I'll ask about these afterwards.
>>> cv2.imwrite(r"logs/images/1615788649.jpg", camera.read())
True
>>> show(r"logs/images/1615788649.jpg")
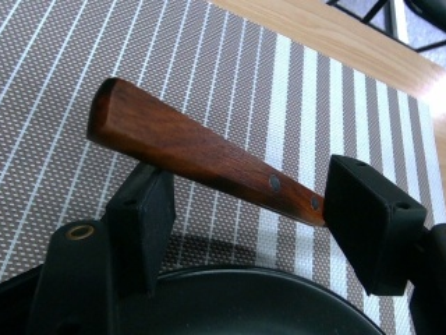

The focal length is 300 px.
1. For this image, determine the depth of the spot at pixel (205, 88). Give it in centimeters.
~16.7 cm
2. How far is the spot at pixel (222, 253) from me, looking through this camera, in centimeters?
~14.1 cm
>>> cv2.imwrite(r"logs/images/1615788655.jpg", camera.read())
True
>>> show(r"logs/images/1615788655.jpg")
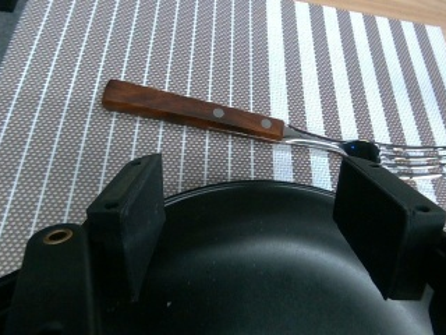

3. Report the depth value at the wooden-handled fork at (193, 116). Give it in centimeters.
~16.0 cm
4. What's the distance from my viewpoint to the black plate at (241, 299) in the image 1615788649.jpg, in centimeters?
~10.2 cm
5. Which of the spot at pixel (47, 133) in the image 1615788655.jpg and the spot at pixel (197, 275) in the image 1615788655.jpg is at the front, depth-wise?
The spot at pixel (197, 275) in the image 1615788655.jpg
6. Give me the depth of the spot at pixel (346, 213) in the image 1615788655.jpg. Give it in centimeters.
~9.6 cm
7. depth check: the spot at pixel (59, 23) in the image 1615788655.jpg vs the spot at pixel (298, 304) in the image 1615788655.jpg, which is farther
The spot at pixel (59, 23) in the image 1615788655.jpg
